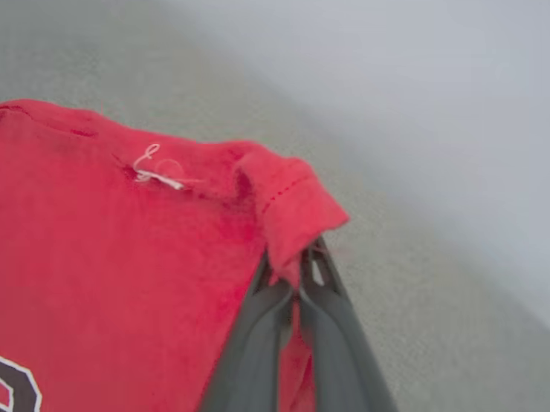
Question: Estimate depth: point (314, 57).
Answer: 516 millimeters

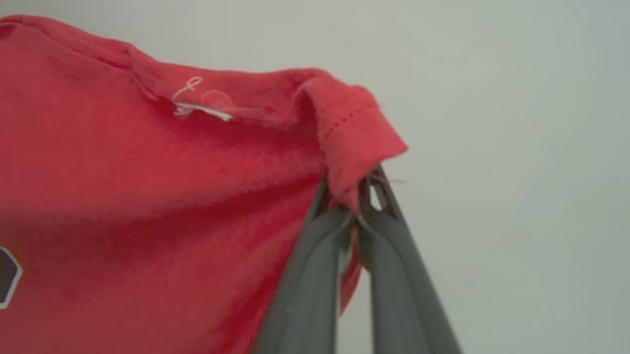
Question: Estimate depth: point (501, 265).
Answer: 359 millimeters

